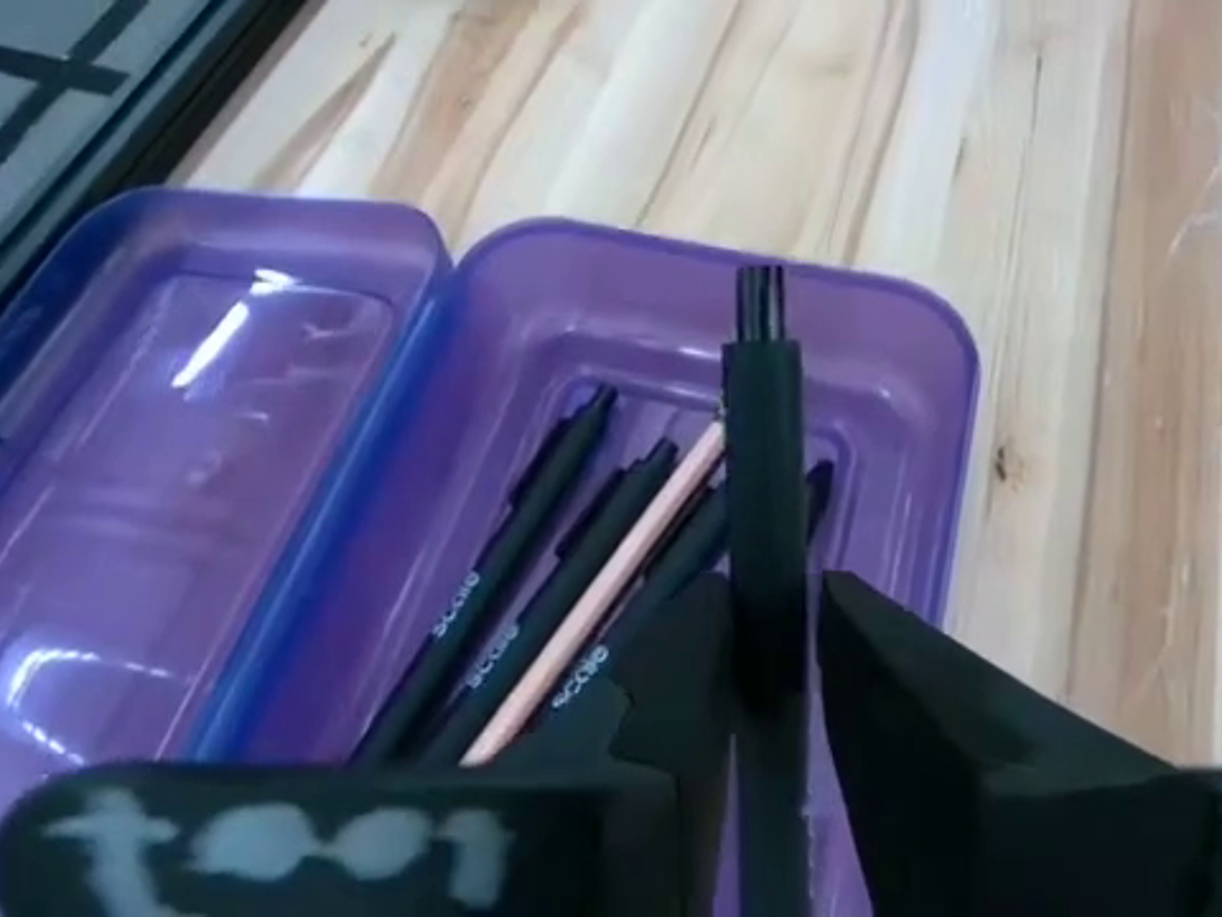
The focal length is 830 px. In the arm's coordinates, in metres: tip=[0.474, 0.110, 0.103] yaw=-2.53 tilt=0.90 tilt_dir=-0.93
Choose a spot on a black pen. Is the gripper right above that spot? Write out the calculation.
Black pen: at (765, 436)
Spot straight below the gripper: (782, 611)
Gap right in the picture ≈ -0.002 m
Gap up in the picture ≈ 0.013 m
Picture right, in the arm's axes = (cos(yaw), sin(yaw)) = (cos(-2.53), sin(-2.53)) = (-0.819, -0.574)
Picture up, in the arm's axes = (-sin(yaw), cos(yaw)) = (0.574, -0.819)
Move = gap right × picture right + gap up × picture up = -0.002 × (-0.819, -0.574) + 0.013 × (0.574, -0.819) = (0.009, -0.009) m
Target = tip + move = (0.474, 0.110) + (0.009, -0.009) = (0.483, 0.101) m
Distance to move = √(0.009² + (-0.009)²) = 0.013 m
Lined up (within 0.02 m)? 0.013 < 0.02, so yes
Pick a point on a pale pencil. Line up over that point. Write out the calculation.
Pale pencil: at (622, 564)
Spot straight below the gripper: (782, 611)
Gap right in the picture ≈ -0.034 m
Gap up in the picture ≈ 0.047 m
Picture right, in the arm's axes = (cos(yaw), sin(yaw)) = (cos(-2.53), sin(-2.53)) = (-0.819, -0.574)
Picture up, in the arm's axes = (-sin(yaw), cos(yaw)) = (0.574, -0.819)
Move = gap right × picture right + gap up × picture up = -0.034 × (-0.819, -0.574) + 0.047 × (0.574, -0.819) = (0.055, -0.019) m
Target = tip + move = (0.474, 0.110) + (0.055, -0.019) = (0.529, 0.091) m
Distance to move = √(0.055² + (-0.019)²) = 0.058 m
Lined up before the move (within 0.02 m)? 0.058 ≥ 0.02, so no
